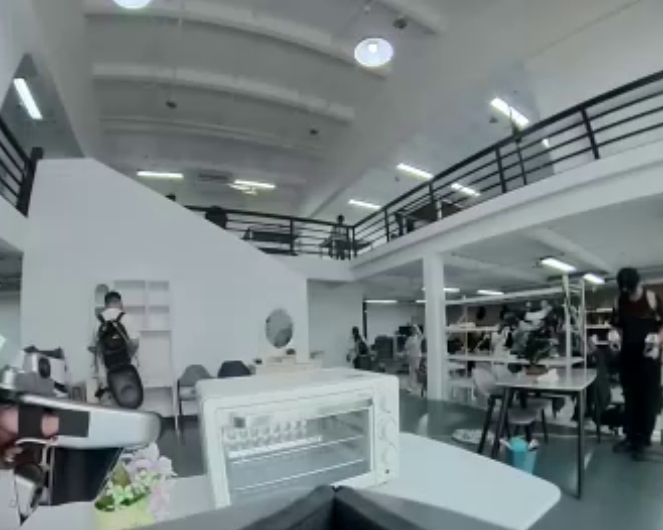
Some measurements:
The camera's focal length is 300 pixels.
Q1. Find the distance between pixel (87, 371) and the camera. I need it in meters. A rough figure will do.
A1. 2.77 meters

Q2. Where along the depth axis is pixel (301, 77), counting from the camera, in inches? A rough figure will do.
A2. 198 inches

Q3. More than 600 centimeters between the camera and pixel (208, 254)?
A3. No

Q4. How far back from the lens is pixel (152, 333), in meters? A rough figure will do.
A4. 3.36 meters

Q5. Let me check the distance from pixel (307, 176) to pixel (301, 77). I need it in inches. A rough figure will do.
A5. 86 inches

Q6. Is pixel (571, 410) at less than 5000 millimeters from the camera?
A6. Yes

